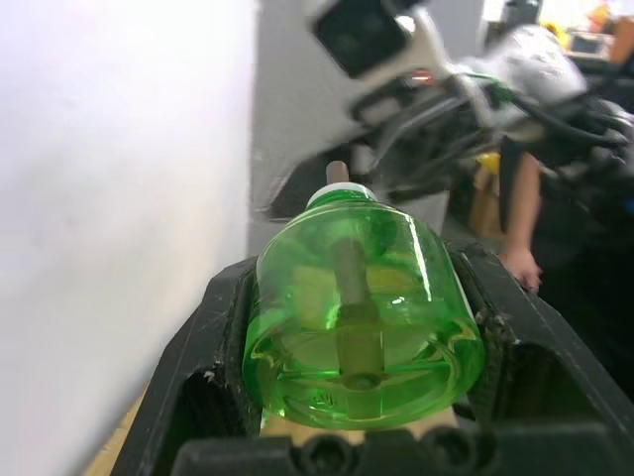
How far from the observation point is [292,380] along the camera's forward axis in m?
0.073

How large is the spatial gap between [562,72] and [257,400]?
296 millimetres

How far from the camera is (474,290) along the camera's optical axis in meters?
0.075

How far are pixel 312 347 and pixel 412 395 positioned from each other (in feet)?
0.079

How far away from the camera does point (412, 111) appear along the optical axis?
196 millimetres

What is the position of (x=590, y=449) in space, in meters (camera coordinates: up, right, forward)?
(-0.029, 0.038, 0.054)

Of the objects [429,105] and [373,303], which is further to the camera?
[429,105]

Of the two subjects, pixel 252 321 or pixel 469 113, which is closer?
pixel 252 321

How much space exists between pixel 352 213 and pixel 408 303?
0.91 inches

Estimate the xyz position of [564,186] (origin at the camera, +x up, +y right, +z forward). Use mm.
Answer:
(39, 193, 304)

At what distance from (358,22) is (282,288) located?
0.166 m

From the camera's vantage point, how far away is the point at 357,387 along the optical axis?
7.6cm

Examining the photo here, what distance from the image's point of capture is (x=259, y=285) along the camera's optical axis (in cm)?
8.0

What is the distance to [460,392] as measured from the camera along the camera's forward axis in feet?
0.244

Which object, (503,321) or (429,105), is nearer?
(503,321)

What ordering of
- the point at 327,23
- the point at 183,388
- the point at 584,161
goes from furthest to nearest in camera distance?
1. the point at 584,161
2. the point at 327,23
3. the point at 183,388

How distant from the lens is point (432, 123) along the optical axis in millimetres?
194

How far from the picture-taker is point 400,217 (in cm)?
8.4

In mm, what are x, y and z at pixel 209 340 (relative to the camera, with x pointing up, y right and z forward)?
(-18, -19, 67)

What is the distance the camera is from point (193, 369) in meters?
0.062

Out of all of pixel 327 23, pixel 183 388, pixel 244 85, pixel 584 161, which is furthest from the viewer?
pixel 244 85

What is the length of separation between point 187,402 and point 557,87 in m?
0.297
